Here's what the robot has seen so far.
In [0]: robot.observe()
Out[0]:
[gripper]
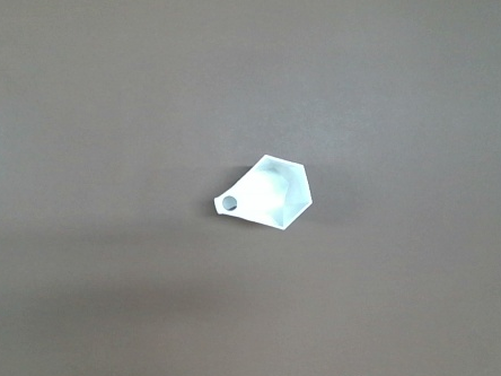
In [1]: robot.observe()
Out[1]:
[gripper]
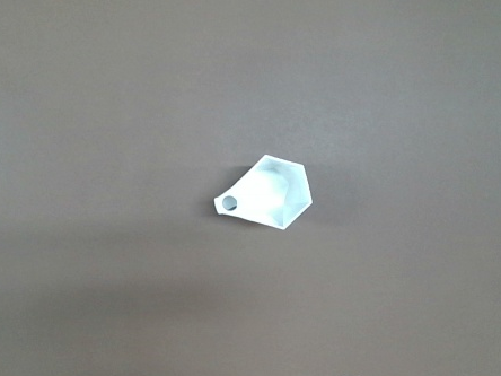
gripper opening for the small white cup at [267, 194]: 95 millimeters
